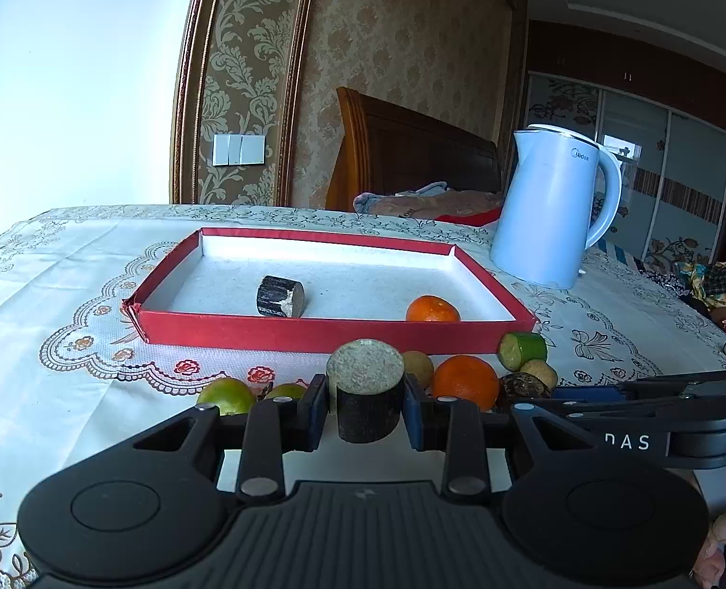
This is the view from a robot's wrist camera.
What depth does the camera see the surface at column 261, row 95 at?
90.9 centimeters.
Guess how far the surface at column 534, row 410 is from the lens.
9.0 centimeters.
Is the surface at column 193, row 522 more than 3 centimeters from where the picture was taken? Yes or no?
Yes.
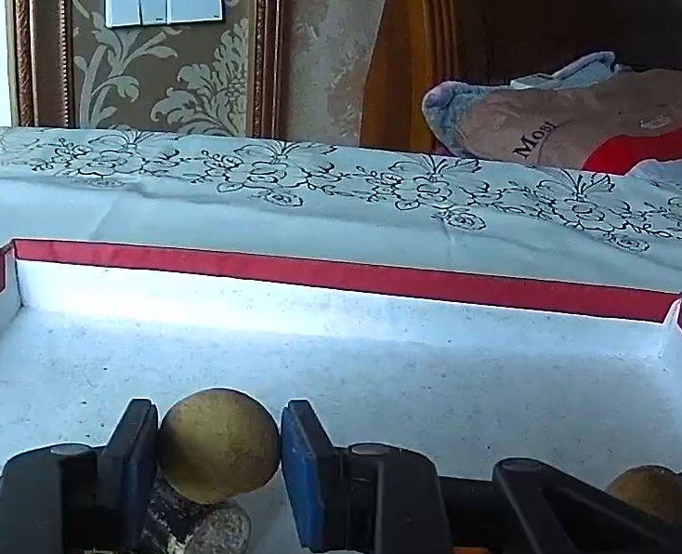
What depth does the camera see the surface at column 355, row 428 at?
25.6 centimeters.
Guess how far the surface at column 277, row 243 is from the lens.
39.7 centimeters.
Is the surface at column 452, row 223 more than 20 centimeters from where the picture was taken? Yes or no?
Yes.
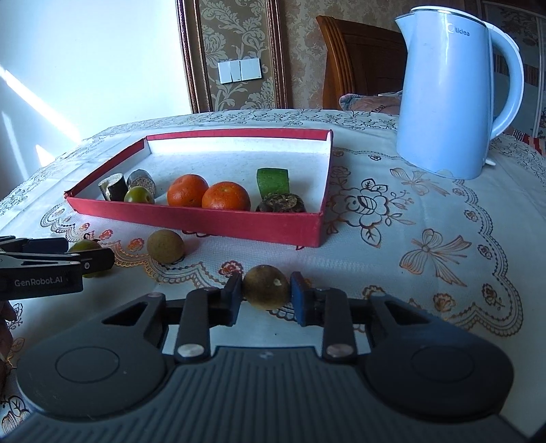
What depth does the camera see the surface at column 183, row 286 at?
17.9 centimeters.
Guess how far the surface at column 465, row 316 is from the lens.
12.2 centimeters.
Is the surface at column 471, row 250 more than 25 centimeters from where the picture was taken? Yes or no?
No.
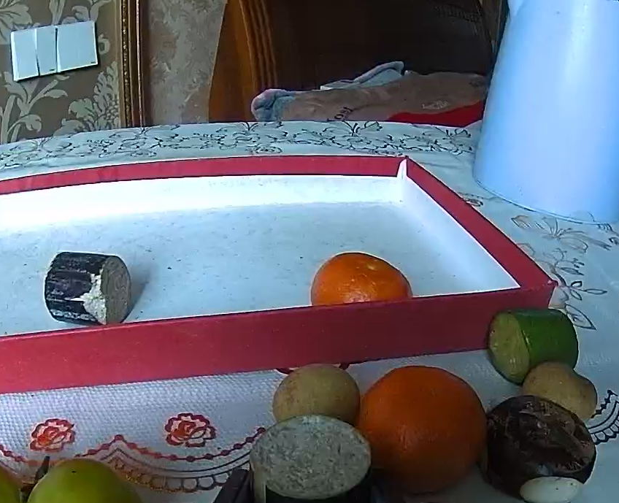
What depth does the camera see the surface at column 550, row 361 at?
20.1 centimeters.
Guess how far the surface at column 564, row 454 is from the lens.
15.6 centimeters.
Is the surface at column 71, row 305 more than 10 centimeters from where the picture was taken? Yes or no?
Yes.
